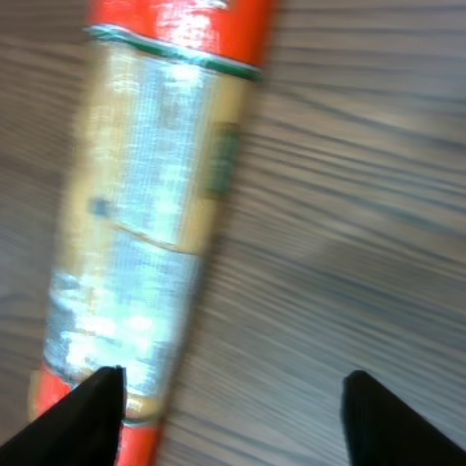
- fingertip distance (the long orange pasta package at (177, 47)): 0.131 m.
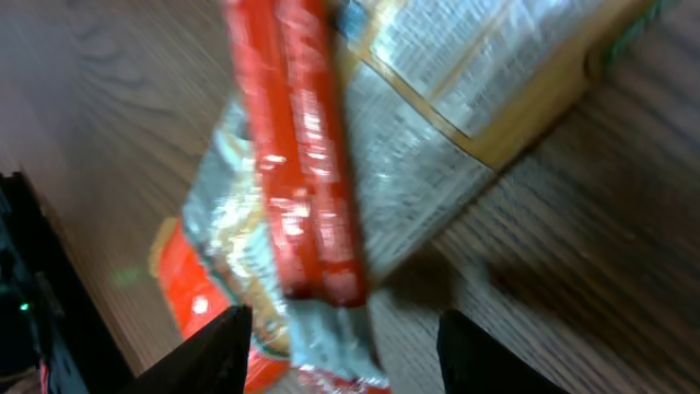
- fingertip distance (the long orange pasta package at (278, 29)): 0.077 m.
